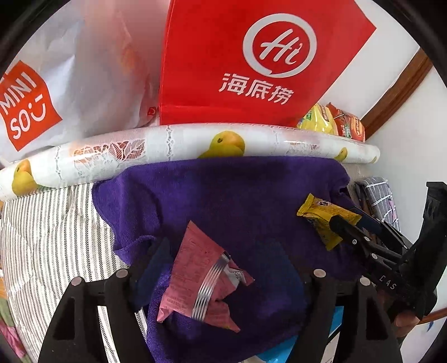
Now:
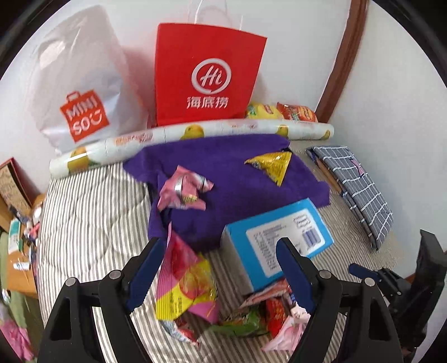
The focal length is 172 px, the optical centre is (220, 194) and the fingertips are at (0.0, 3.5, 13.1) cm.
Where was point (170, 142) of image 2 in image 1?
[177, 161]
